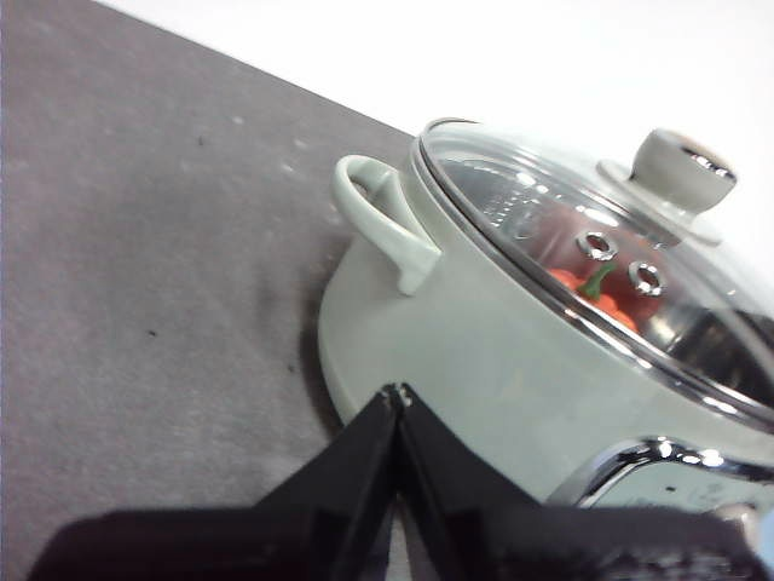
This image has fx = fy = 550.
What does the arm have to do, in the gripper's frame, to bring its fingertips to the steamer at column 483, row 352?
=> right: 0.033 m / down: 0.023 m / forward: 0.071 m
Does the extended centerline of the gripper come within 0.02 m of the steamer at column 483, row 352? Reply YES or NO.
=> NO
